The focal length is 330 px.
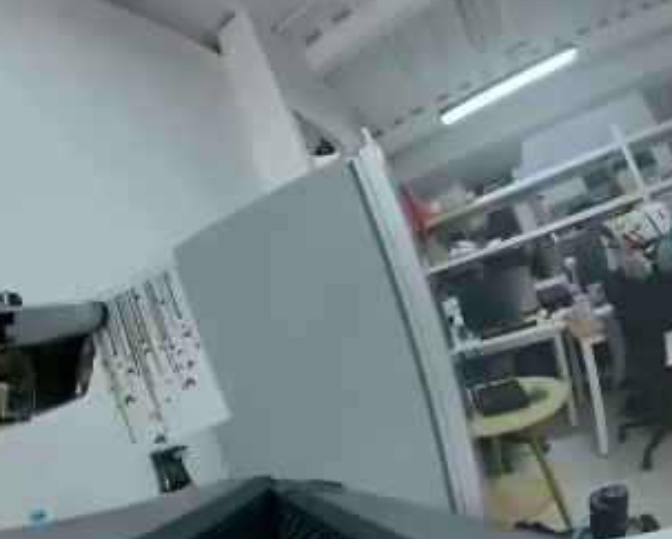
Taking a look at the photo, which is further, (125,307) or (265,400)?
(265,400)

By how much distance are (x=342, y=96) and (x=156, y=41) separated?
1.786 m

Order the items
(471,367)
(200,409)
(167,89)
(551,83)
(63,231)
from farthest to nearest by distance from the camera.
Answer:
(551,83) → (471,367) → (167,89) → (63,231) → (200,409)

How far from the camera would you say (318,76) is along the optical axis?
2122mm

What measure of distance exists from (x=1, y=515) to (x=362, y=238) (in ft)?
2.881

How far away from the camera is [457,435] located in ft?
1.759

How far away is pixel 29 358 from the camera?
0.220 m

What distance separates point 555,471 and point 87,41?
304.4 centimetres

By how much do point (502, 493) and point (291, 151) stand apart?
172.3 cm

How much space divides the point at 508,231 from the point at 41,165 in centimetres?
365.2

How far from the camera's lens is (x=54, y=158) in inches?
27.33

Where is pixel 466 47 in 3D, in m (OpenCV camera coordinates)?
(1.112, -1.815, 2.528)

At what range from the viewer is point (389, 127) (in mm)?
3489

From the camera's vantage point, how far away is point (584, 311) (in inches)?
80.73

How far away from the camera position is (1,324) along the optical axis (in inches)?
7.31

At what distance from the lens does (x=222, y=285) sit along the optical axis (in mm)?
734

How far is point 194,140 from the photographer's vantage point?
120.3 centimetres

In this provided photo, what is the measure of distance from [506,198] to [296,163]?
2.418 meters

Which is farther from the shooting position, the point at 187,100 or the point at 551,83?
the point at 551,83

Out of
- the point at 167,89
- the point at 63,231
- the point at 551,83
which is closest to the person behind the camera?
the point at 63,231

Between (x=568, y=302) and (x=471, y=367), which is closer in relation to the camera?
(x=471, y=367)

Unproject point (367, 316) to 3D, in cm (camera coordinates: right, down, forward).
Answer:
(5.9, 8.6, 62.3)

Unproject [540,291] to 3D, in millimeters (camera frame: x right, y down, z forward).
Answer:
(1791, 156, 2801)
